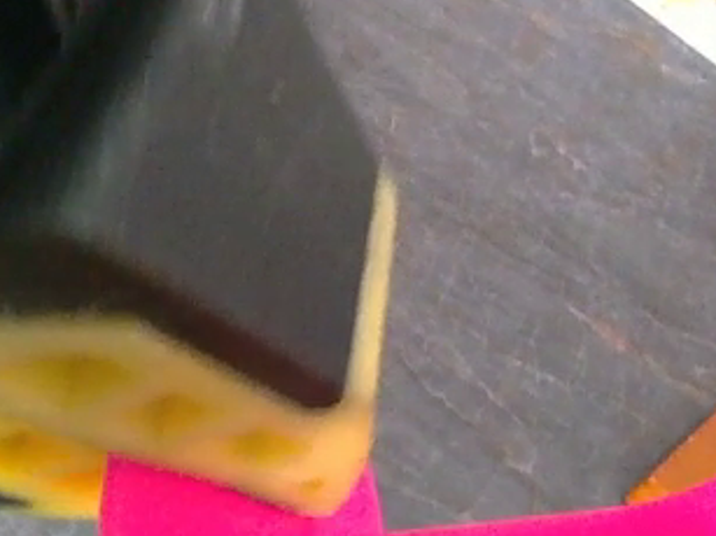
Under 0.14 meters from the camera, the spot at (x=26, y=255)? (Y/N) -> Y
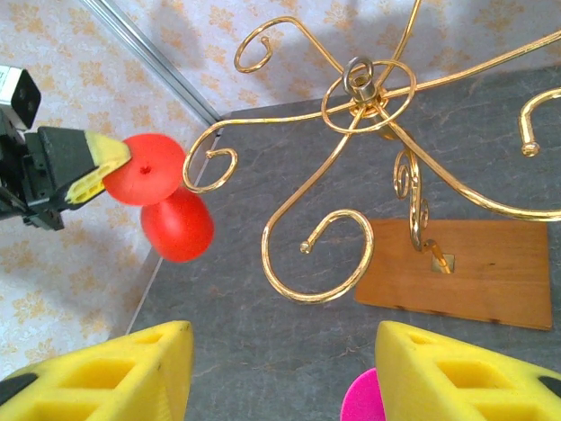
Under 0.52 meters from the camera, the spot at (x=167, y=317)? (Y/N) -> N
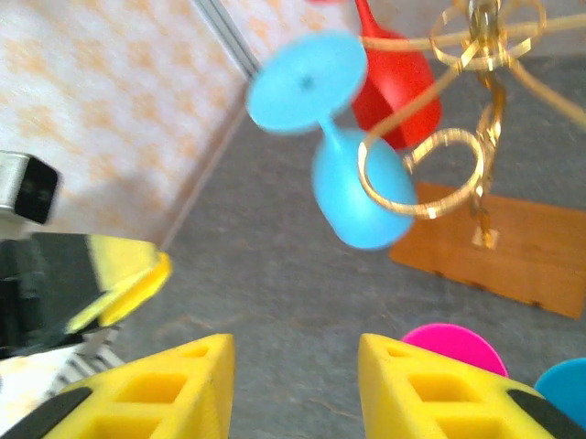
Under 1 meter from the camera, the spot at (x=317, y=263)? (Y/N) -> Y
